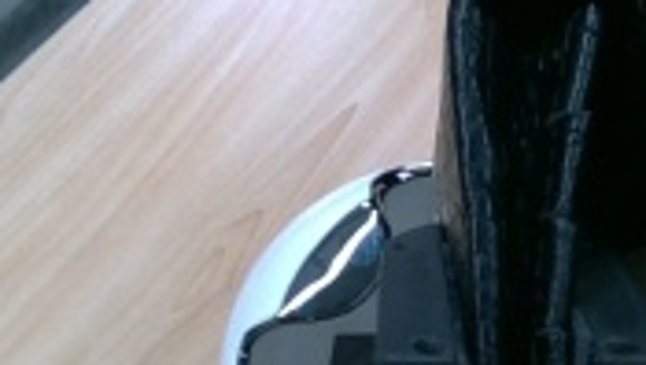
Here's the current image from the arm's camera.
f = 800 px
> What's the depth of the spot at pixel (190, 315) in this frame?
Roughly 36.4 cm.
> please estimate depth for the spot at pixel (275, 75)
I'd say 42.7 cm.
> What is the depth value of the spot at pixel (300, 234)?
It's roughly 23.8 cm from the lens.
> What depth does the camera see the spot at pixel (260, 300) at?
Somewhere near 23.1 cm.
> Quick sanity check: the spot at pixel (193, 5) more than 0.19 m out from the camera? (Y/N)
Y.
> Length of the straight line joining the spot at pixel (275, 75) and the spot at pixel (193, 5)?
~7.6 cm
